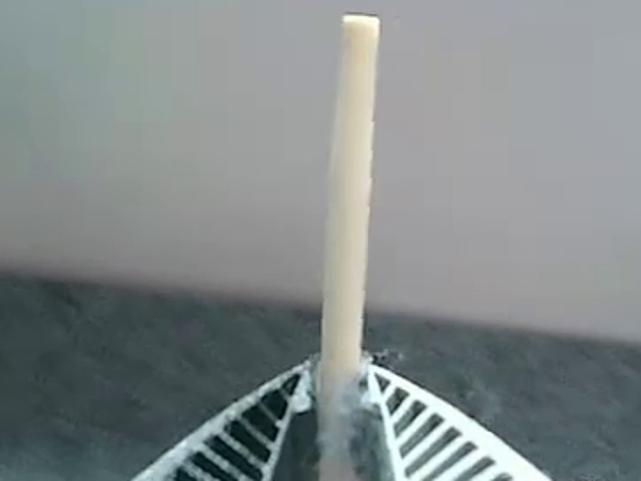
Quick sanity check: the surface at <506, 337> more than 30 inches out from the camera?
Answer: no
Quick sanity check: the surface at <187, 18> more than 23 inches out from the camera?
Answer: no
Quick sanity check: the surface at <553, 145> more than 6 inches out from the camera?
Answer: yes
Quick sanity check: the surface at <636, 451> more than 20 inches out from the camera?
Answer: no
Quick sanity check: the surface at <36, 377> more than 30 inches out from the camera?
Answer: no
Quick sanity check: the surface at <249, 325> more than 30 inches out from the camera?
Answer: no
